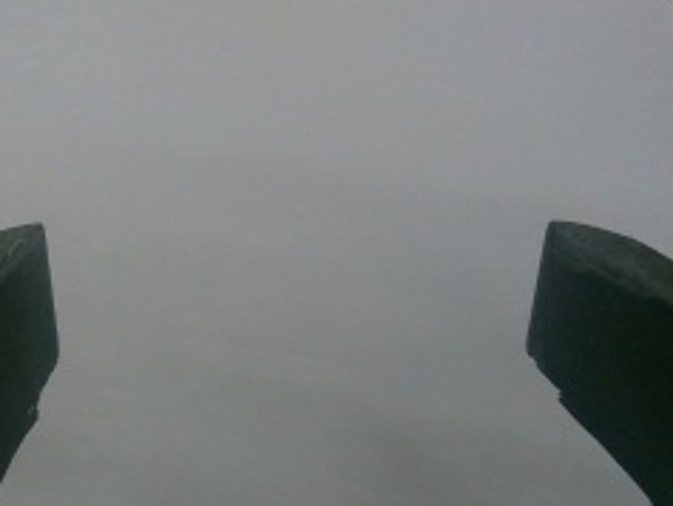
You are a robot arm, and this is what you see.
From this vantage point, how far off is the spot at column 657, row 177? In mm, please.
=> 188 mm from the camera.
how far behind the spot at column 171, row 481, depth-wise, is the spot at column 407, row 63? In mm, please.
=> Something like 79 mm.
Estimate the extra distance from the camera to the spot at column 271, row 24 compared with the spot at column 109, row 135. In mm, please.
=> Around 34 mm deeper.
